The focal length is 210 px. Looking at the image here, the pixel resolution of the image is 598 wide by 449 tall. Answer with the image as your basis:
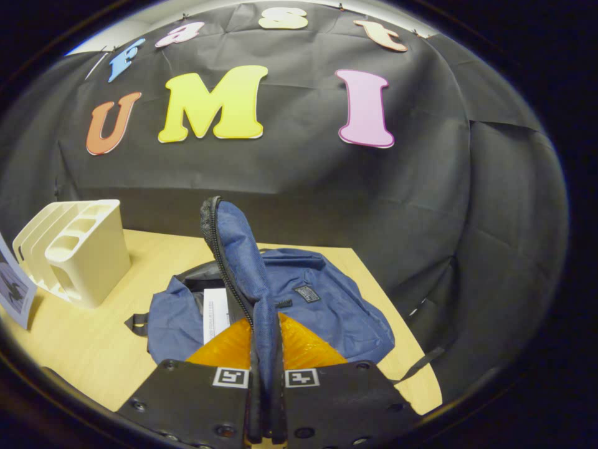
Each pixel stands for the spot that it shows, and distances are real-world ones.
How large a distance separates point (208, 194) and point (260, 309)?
0.541 metres

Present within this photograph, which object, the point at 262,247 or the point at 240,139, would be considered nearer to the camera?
the point at 240,139

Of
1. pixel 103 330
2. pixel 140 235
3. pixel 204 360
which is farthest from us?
pixel 140 235

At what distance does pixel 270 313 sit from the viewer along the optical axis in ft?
0.376

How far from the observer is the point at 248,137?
20.79 inches

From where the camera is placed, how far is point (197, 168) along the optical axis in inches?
21.58

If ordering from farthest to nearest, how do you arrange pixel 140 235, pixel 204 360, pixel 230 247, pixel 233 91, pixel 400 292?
1. pixel 400 292
2. pixel 140 235
3. pixel 233 91
4. pixel 230 247
5. pixel 204 360

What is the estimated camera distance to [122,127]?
1.555 feet

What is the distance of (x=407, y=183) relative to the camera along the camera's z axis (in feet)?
1.849

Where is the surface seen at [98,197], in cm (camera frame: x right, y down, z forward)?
(-77.5, -15.5, 50.8)

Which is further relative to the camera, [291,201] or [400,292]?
[400,292]

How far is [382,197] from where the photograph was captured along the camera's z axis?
587 millimetres

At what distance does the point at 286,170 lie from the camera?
21.71 inches

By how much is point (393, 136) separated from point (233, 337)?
63.4 centimetres

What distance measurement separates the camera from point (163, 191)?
559 millimetres

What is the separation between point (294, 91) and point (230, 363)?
2.180 feet

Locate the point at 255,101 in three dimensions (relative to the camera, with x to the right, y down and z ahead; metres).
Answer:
(-0.107, -0.416, 0.496)

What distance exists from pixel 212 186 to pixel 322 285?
0.438 m

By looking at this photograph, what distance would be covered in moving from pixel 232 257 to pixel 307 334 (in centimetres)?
7.8

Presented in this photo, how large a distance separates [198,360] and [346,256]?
605 millimetres

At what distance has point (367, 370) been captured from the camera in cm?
6.0

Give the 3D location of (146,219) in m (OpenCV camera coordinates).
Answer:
(-0.546, -0.034, 0.597)
